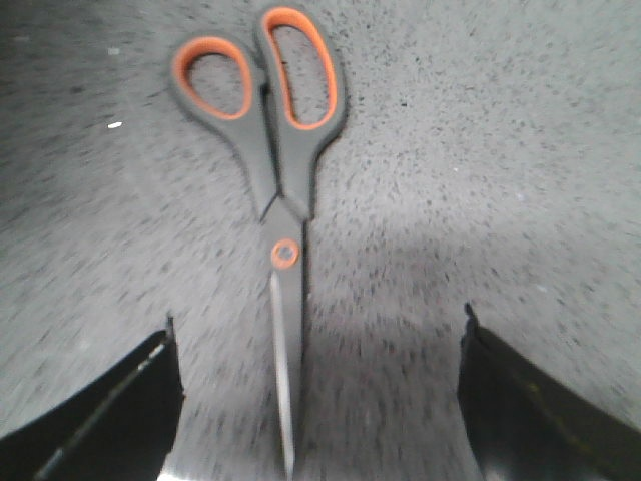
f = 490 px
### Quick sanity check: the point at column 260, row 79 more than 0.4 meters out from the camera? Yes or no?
no

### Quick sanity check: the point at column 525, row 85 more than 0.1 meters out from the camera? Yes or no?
yes

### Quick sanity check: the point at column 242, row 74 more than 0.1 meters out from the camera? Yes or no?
yes

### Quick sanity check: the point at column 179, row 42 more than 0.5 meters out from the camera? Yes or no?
no

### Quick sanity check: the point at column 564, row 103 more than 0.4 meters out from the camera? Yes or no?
no

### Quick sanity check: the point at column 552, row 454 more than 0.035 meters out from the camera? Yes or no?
yes

